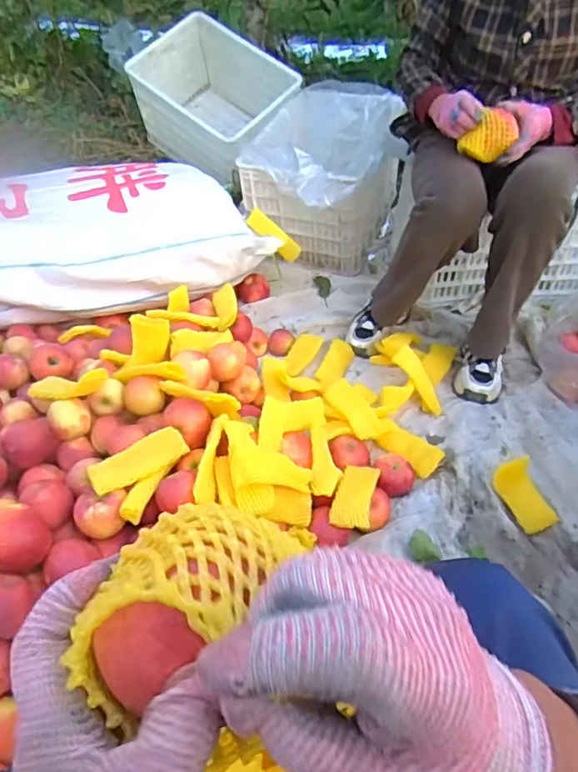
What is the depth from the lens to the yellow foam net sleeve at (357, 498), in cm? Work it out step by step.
Edge pixels: (359, 466), (348, 529)
Physical size parallel to the image plane ≈ 11.5 cm
Size in pixels = sqrt((359 - 348)^2 + (529 - 466)^2) = 64 px
Focal length ≈ 570 px
Distance from the camera = focal length * physical size / size in pixels = 570 * 11.5 / 64 = 102.4 cm
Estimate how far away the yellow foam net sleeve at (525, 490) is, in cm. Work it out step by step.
Edge pixels: (505, 462), (541, 532)
Physical size parallel to the image plane ≈ 15.0 cm
Size in pixels = sqrt((541 - 505)^2 + (532 - 462)^2) = 79 px
Distance from the camera = focal length * physical size / size in pixels = 570 * 15.0 / 79 = 108.2 cm
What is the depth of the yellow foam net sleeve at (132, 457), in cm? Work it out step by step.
Edge pixels: (90, 485), (184, 440)
Physical size parallel to the image plane ≈ 17.2 cm
Size in pixels = sqrt((184 - 90)^2 + (485 - 440)^2) = 104 px
Distance from the camera = focal length * physical size / size in pixels = 570 * 17.2 / 104 = 94.3 cm
